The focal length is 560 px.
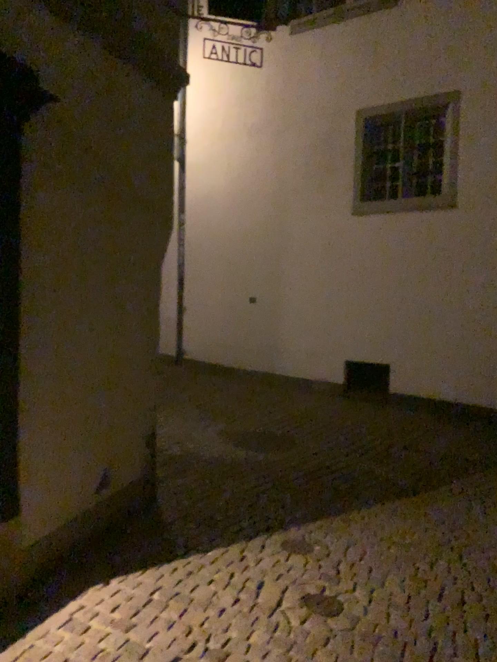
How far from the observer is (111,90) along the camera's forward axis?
3.17 meters

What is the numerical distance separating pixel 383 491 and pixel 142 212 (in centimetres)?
267

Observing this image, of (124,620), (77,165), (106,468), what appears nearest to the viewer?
(124,620)

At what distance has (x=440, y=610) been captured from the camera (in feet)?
8.86

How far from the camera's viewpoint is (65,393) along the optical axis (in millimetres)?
2914

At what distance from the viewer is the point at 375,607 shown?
2.68 meters

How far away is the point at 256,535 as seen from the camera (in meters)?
3.36

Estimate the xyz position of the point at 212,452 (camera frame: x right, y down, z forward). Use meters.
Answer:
(-0.30, 1.10, 4.76)

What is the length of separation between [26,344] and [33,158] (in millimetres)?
882

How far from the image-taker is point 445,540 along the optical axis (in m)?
3.42

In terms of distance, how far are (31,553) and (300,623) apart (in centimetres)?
133

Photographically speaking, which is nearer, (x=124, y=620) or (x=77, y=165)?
(x=124, y=620)

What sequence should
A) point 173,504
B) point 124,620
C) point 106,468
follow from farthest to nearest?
point 173,504
point 106,468
point 124,620

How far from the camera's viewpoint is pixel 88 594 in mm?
2623

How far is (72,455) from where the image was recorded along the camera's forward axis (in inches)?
118

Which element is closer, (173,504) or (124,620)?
(124,620)

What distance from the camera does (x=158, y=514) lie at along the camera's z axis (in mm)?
3566

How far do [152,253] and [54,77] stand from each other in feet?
4.08

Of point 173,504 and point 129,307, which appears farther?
point 173,504

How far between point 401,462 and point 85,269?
3.18 meters

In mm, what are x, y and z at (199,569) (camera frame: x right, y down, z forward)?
(-254, 1294, 2941)

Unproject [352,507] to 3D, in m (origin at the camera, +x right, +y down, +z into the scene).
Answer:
(0.72, 1.27, 3.87)

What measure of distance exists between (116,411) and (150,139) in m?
1.73
